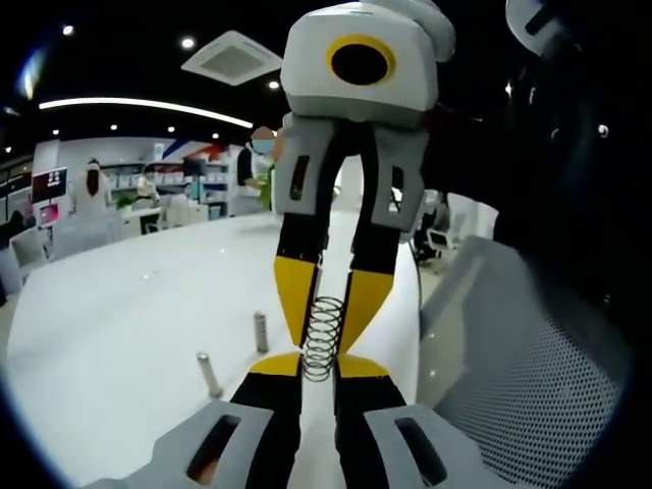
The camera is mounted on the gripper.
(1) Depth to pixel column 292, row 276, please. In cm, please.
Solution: 10.4 cm.
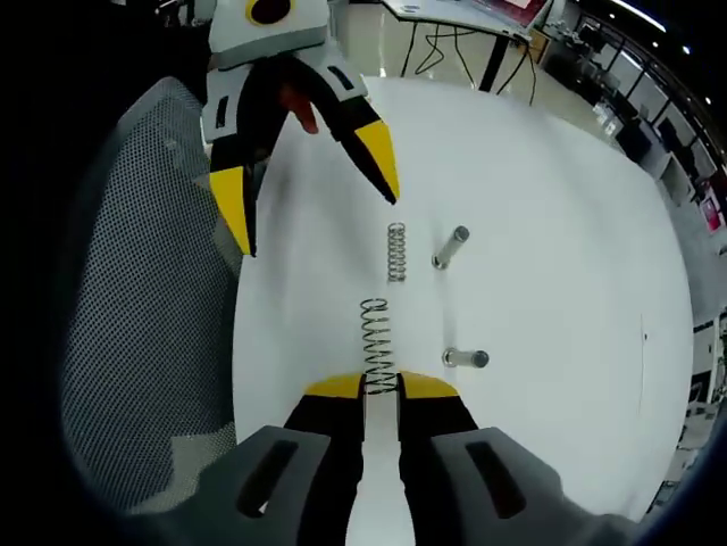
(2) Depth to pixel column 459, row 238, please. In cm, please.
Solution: 16.0 cm.
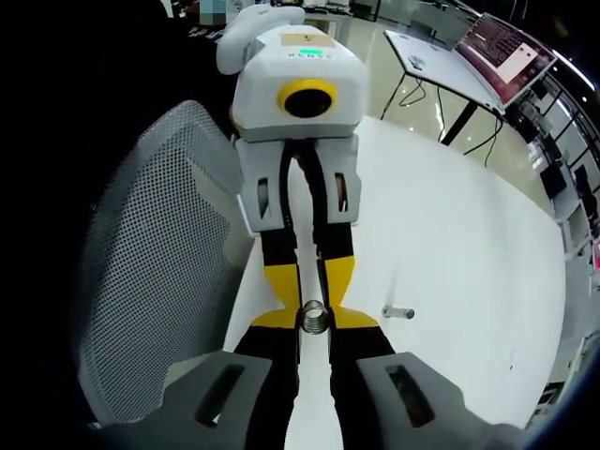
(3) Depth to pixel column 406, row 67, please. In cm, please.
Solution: 24.1 cm.
